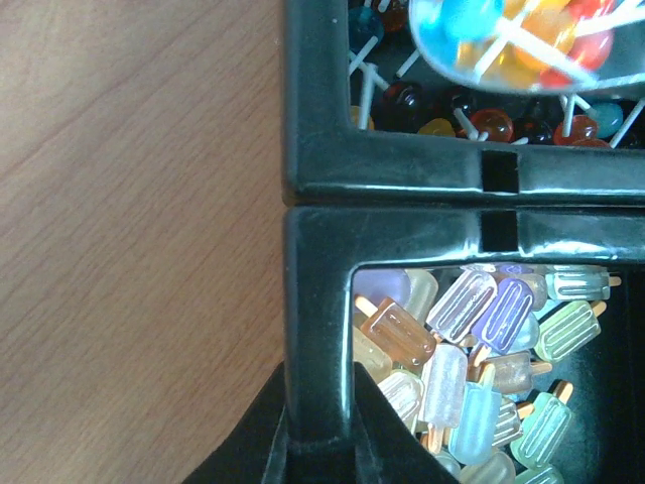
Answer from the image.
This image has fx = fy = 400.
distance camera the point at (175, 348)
It's about 124mm away.
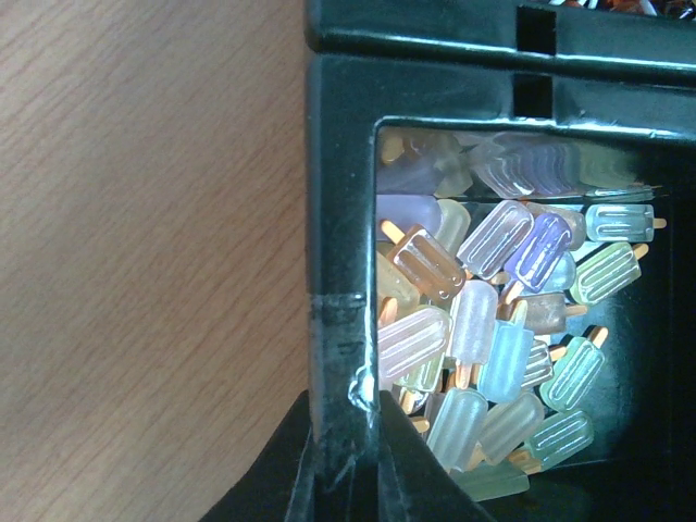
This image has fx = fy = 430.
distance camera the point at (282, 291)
It's about 136mm away.
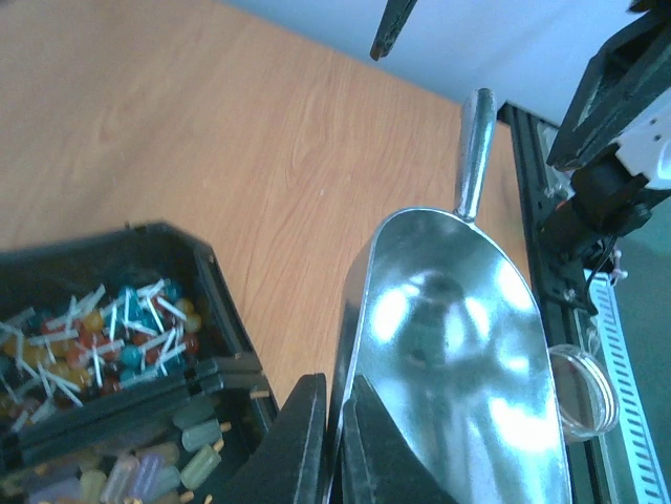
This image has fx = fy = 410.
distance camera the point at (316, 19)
It's about 687mm away.
